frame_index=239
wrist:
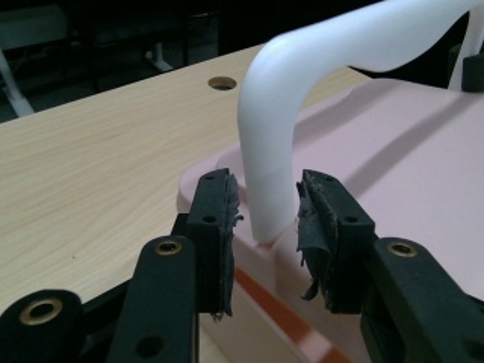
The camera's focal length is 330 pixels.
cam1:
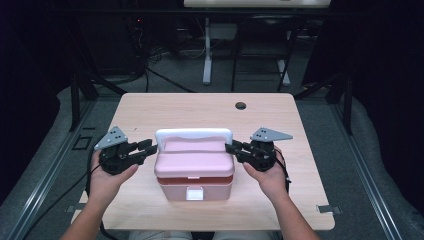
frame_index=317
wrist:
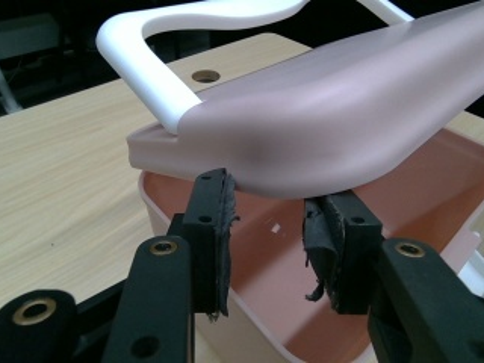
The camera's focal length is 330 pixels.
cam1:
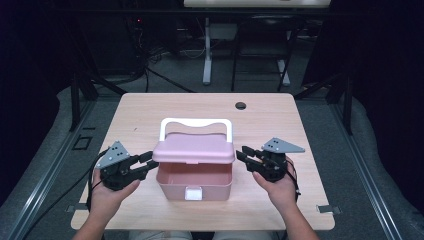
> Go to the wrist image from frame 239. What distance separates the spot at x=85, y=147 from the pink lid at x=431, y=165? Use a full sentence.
A straight line from the spot at x=85, y=147 to the pink lid at x=431, y=165 would be 39.4 centimeters long.
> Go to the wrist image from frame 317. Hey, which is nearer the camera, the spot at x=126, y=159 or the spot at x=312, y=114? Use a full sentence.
The spot at x=126, y=159 and the spot at x=312, y=114 differ in depth, and the closer of them is the spot at x=312, y=114.
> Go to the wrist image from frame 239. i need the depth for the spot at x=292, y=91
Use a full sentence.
Looking through the camera, the spot at x=292, y=91 is about 8.9 centimeters away.
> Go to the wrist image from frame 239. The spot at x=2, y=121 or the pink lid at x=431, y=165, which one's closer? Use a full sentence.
Out of the pink lid at x=431, y=165 and the spot at x=2, y=121, closest to the camera is the pink lid at x=431, y=165.
